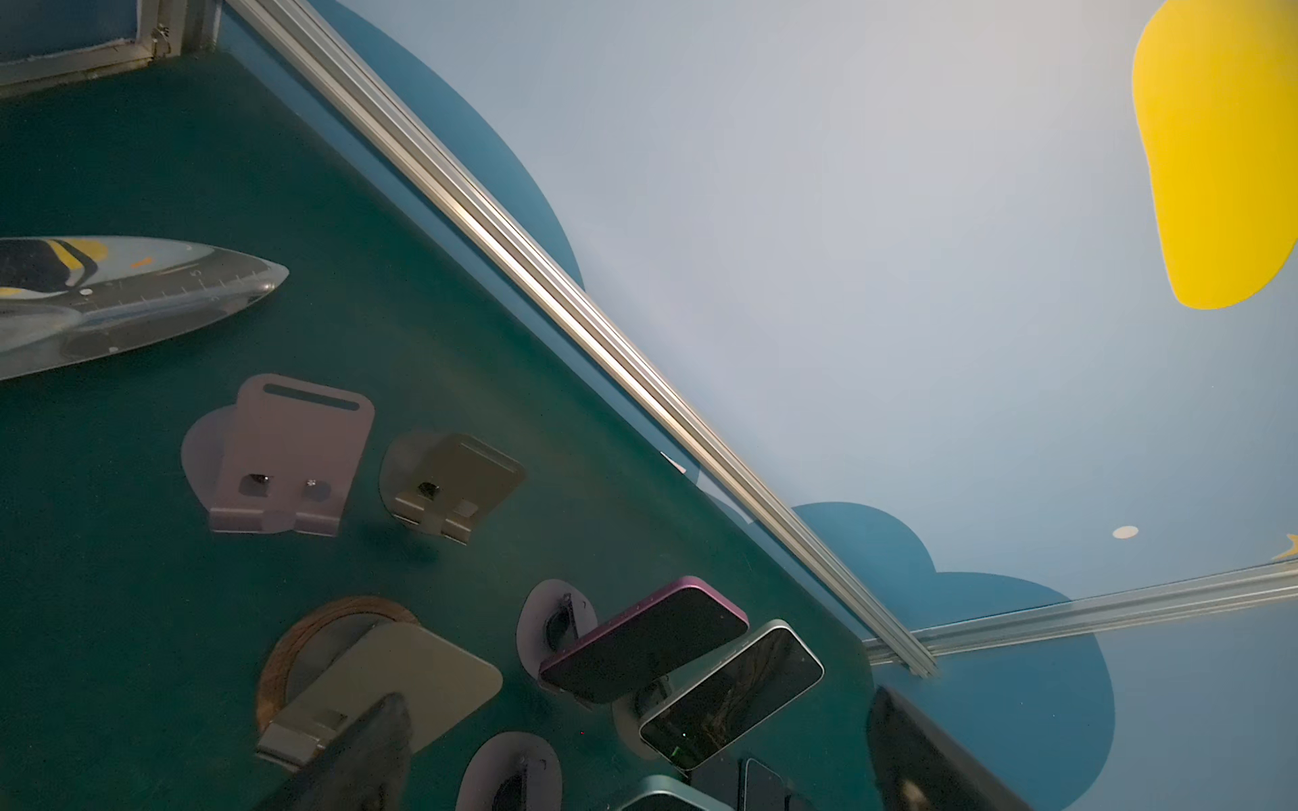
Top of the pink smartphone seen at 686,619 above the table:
166 millimeters.
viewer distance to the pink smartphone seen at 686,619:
288 millimeters.
